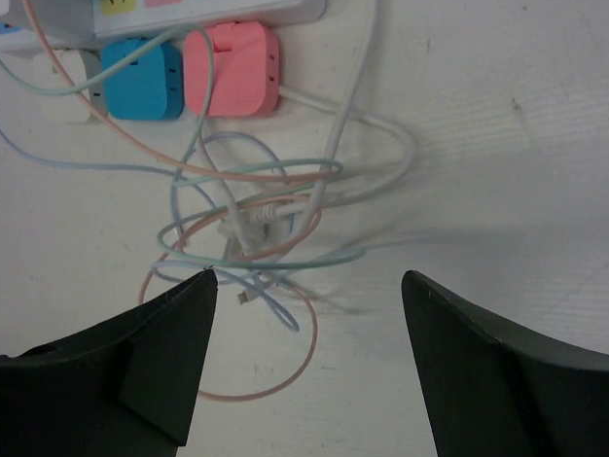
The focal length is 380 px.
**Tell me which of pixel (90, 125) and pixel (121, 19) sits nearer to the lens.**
pixel (121, 19)

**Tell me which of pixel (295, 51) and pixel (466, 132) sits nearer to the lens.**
pixel (466, 132)

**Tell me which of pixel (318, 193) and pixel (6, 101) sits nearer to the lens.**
pixel (318, 193)

